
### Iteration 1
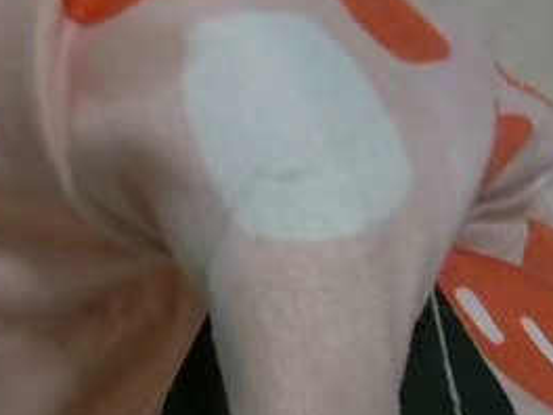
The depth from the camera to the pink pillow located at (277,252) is 6.8 cm.
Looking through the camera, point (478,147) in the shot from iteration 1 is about 9.4 cm away.

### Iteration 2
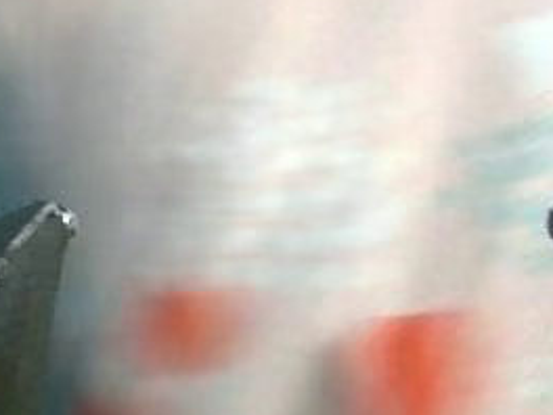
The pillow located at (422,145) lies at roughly 21.7 cm from the camera.
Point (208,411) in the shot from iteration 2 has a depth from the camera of 19.4 cm.
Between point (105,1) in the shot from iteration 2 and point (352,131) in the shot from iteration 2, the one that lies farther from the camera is point (105,1) in the shot from iteration 2.
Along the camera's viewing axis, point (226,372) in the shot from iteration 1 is 7.1 cm out.
